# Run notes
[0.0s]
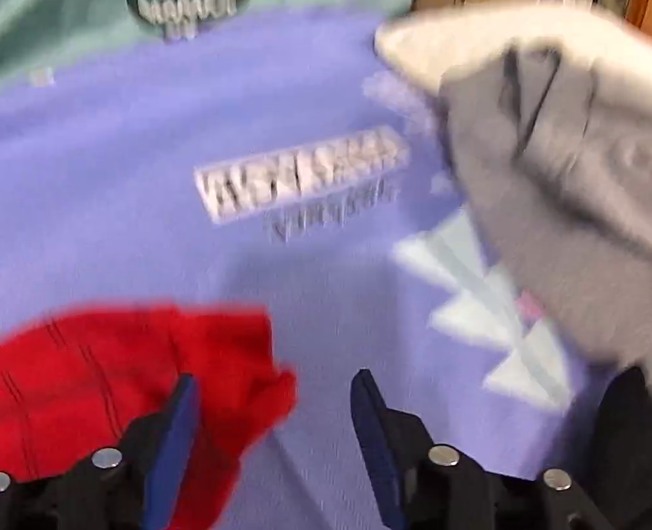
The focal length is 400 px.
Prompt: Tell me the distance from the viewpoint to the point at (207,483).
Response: Somewhere near 144 millimetres.

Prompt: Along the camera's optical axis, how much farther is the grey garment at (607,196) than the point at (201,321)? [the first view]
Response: Around 44 millimetres, I think.

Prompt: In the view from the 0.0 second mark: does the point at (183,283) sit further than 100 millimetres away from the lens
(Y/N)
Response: Y

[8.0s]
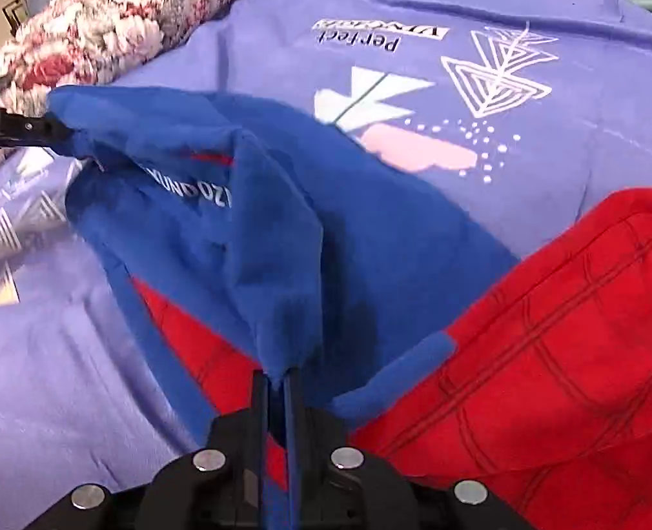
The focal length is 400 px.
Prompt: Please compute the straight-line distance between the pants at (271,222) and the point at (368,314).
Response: Best guess: 60 millimetres.

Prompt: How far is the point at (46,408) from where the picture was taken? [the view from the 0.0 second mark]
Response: The camera is 145 millimetres from the point at (46,408).

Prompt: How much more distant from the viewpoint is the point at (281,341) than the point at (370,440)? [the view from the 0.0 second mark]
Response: Around 109 millimetres deeper.

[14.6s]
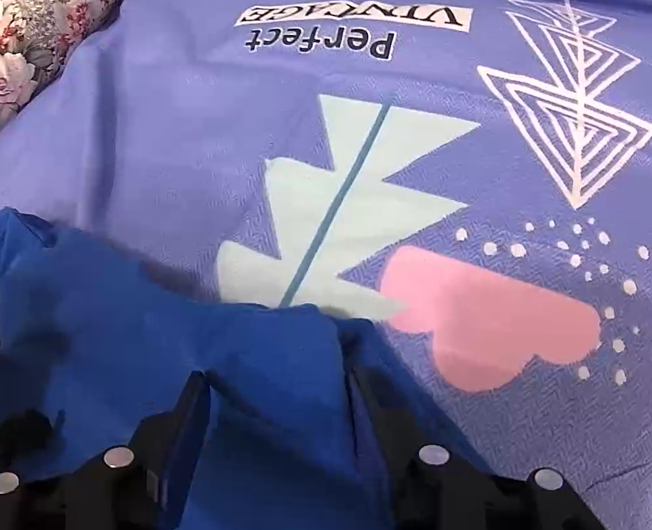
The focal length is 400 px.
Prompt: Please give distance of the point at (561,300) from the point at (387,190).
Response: My estimate is 88 millimetres.

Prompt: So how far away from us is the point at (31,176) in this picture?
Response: Its depth is about 251 millimetres.

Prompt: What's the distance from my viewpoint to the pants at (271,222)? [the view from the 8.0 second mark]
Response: Close to 157 millimetres.

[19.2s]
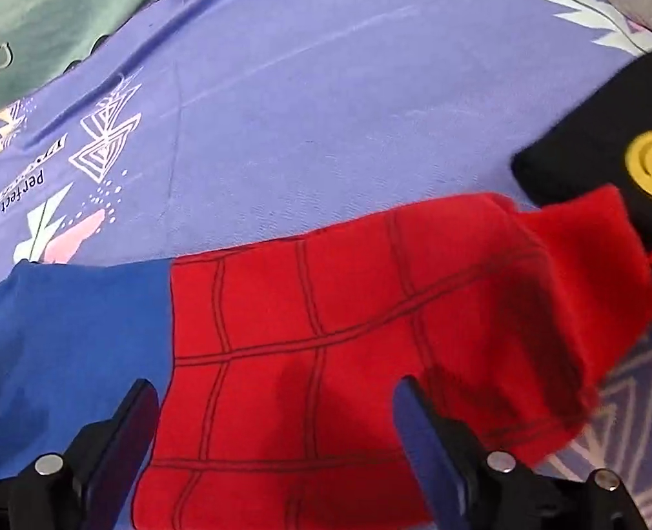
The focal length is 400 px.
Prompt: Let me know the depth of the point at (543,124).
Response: That's 203 millimetres.

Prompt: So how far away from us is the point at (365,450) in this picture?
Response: Looks like 127 millimetres.

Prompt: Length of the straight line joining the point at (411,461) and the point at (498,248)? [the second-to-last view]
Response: About 102 millimetres.

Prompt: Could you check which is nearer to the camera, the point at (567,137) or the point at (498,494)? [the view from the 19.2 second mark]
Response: That's the point at (498,494).

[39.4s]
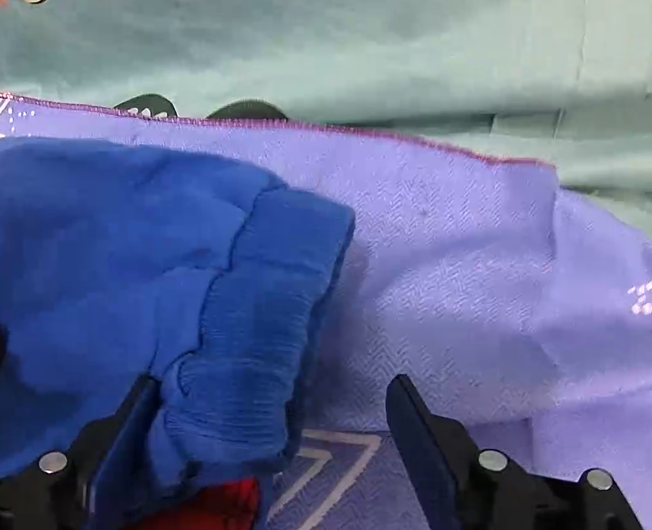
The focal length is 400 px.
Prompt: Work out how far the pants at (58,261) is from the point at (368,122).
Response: Around 174 millimetres, point to point.

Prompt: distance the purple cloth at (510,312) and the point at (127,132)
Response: Just about 236 millimetres.

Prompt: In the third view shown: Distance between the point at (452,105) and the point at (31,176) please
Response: Looks like 307 millimetres.

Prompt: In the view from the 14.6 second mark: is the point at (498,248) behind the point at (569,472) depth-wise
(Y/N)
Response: Y

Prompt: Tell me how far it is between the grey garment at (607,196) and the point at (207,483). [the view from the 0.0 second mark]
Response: Just about 287 millimetres.

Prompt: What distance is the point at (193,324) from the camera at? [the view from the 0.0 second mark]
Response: It's 172 millimetres away.

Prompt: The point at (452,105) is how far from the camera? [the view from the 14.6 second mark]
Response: 187 millimetres, roughly.

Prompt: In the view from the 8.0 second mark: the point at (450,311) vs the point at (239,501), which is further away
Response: The point at (450,311) is the more distant one.

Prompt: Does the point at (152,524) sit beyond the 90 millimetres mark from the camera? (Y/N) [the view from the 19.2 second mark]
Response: Y

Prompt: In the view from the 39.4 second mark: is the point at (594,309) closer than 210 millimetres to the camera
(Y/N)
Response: Y

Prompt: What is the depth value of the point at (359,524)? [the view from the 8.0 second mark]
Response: Around 63 millimetres.

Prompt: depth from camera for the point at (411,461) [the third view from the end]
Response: Its depth is about 76 millimetres.

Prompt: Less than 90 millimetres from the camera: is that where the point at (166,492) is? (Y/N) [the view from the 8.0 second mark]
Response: Y

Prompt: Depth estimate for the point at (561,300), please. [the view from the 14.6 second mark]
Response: Estimated at 135 millimetres.

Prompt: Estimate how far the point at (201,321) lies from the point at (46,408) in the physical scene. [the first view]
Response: I'd say 90 millimetres.

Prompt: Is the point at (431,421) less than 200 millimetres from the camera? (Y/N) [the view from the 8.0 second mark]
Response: Y

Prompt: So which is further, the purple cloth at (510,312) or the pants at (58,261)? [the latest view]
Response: That's the purple cloth.

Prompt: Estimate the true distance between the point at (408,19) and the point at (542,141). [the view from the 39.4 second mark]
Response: Best guess: 104 millimetres.

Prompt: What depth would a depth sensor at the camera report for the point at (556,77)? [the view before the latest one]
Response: 220 millimetres or so.

